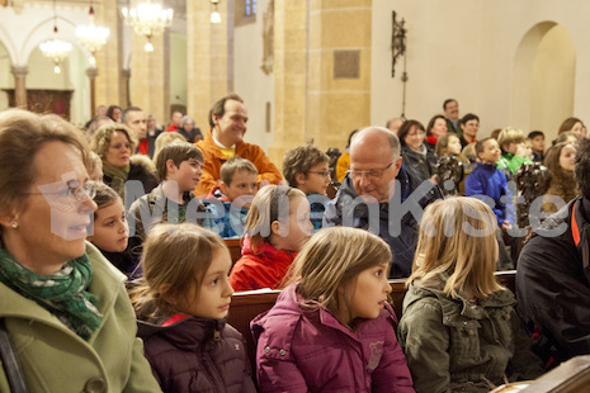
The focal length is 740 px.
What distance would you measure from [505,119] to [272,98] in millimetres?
6850

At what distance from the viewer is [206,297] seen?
227 centimetres

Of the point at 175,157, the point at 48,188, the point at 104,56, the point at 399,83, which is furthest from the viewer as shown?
the point at 104,56

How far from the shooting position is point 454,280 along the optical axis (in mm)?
2743

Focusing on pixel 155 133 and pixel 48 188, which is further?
pixel 155 133

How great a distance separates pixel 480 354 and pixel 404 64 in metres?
8.66

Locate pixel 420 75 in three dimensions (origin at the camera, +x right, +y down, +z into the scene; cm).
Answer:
(186, -180, 1107)

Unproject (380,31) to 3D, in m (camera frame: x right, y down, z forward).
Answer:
(1.22, -2.37, 10.70)

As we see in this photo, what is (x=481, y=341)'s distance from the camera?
9.07 ft

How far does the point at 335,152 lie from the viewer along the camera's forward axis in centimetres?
854

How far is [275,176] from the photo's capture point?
6.00 meters

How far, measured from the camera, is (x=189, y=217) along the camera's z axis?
4.49 m

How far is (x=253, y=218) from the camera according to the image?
354cm

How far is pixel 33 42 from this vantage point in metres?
25.3

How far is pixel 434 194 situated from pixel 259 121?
1398 cm

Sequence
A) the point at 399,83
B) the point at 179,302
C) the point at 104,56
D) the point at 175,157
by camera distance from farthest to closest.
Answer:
the point at 104,56
the point at 399,83
the point at 175,157
the point at 179,302

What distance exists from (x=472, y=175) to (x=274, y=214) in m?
3.73

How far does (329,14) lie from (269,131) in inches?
266

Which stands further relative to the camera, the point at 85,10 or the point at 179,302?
the point at 85,10

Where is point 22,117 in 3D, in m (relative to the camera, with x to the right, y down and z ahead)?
(-0.65, -0.19, 1.78)

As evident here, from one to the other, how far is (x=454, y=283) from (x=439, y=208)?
0.33 meters

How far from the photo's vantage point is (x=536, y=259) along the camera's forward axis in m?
2.91

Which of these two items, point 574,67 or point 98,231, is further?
point 574,67
